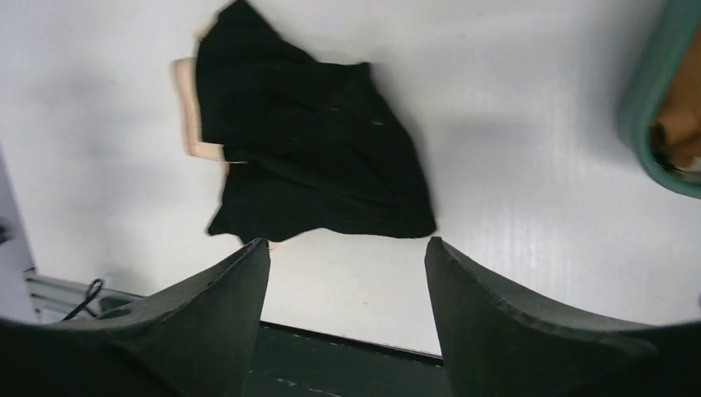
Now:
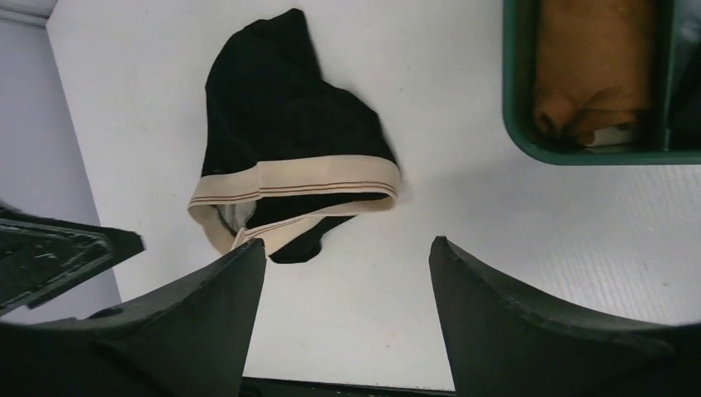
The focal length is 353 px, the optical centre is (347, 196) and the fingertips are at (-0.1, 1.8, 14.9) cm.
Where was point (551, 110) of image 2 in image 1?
[672, 124]
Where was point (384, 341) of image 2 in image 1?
[362, 299]
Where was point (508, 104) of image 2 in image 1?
[648, 111]
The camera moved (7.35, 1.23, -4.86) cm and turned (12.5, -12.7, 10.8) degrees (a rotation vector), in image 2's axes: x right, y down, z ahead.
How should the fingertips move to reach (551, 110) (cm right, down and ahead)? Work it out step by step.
Match in image 1: (672, 124)
Lens distortion: small
Corrected for the turn = (672, 124) rotated by (-12.5, 12.7, -10.8) degrees = (815, 112)
Shift in x = 815 - 551 = 264 px
Pixels from centre = 815 - 347 = 468 px
Depth = (focal length * move right - pixels from centre * move ahead) / shift = (353 * 7.35 - 468 * (-4.86)) / 264 = (2594.55 - (-2274.48)) / 264 = 4869.03 / 264 = 18.4 cm
Right of the camera ≈ 10.8 cm
Down from the camera ≈ -4.5 cm
From the fingertips = (right, down, depth) - fingertips = (10.8, -4.5, 18.4) - (-0.1, 1.8, 14.9) = (10.9, -6.3, 3.5) cm
Would the fingertips close on that exact spot? no
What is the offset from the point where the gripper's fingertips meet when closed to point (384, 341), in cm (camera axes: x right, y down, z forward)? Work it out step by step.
Match in image 1: (362, 299)
Lens distortion: small
Corrected for the turn = (362, 299) rotated by (-12.5, 12.7, -10.8) degrees = (478, 383)
Shift in x = 478 - 384 = 94 px
Pixels from centre = 478 - 347 = 131 px
Depth = (focal length * move right - pixels from centre * move ahead) / shift = (353 * 7.35 - 131 * (-4.86)) / 94 = (2594.55 - (-636.66)) / 94 = 3231.21 / 94 = 34.4 cm
Right of the camera ≈ 3.7 cm
Down from the camera ≈ 14.4 cm
From the fingertips = (right, down, depth) - fingertips = (3.7, 14.4, 34.4) - (-0.1, 1.8, 14.9) = (3.8, 12.6, 19.5) cm
Would the fingertips close on that exact spot? no
